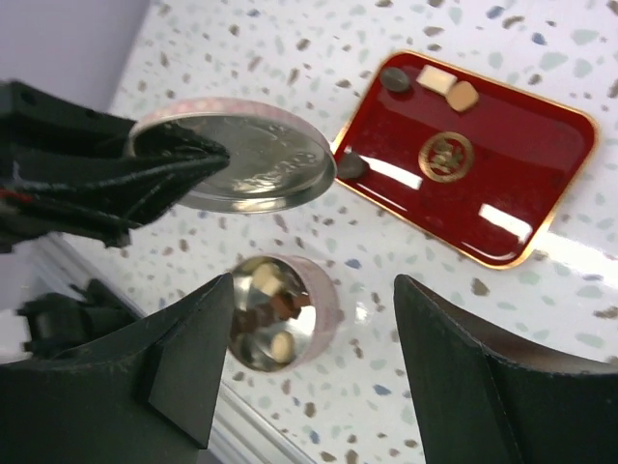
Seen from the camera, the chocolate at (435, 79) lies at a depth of 41.0 cm.
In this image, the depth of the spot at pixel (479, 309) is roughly 39.0 cm.
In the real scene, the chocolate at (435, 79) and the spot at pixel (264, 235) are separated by 28.1 cm, point to point.
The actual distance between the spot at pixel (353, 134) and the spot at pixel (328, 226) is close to 11.6 cm.
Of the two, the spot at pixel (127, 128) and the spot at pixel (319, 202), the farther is the spot at pixel (319, 202).
